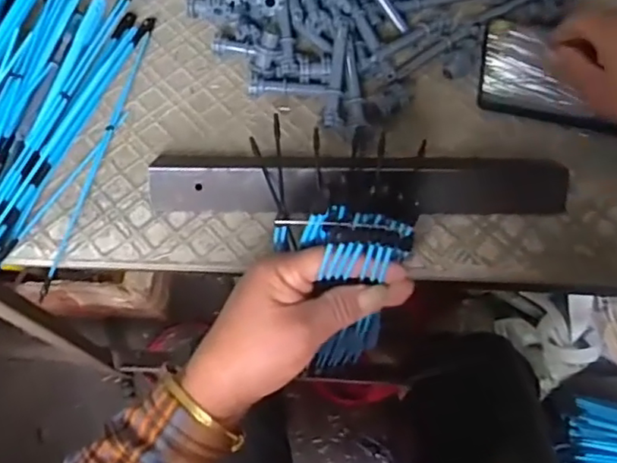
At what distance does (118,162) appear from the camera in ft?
1.51

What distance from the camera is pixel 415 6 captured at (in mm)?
512

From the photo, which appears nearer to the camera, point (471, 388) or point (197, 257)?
point (197, 257)

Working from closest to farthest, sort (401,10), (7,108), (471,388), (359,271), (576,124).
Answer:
(359,271)
(7,108)
(576,124)
(401,10)
(471,388)

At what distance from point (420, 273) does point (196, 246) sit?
167 mm

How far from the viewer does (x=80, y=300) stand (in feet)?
3.31

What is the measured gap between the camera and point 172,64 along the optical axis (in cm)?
49.7

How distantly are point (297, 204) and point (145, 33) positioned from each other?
221 mm

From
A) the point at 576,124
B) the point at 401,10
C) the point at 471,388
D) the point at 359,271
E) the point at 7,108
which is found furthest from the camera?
the point at 471,388

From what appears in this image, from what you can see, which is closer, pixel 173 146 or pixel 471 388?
pixel 173 146

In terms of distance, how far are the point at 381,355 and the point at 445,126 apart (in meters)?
0.67

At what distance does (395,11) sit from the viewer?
0.50 m

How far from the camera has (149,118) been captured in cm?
47.5

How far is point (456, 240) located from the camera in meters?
0.44

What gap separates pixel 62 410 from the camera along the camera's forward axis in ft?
3.64

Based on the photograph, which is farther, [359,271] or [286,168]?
[286,168]

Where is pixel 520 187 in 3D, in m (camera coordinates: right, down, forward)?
(0.166, -0.035, 0.454)

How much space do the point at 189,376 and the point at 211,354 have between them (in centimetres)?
1.7

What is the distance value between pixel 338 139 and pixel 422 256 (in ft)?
0.38

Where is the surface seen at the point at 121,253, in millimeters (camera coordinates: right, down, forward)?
(-138, 16, 432)

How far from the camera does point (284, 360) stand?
1.067 feet

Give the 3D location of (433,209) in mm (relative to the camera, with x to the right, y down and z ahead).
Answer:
(96, -18, 444)

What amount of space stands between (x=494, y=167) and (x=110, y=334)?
910 millimetres
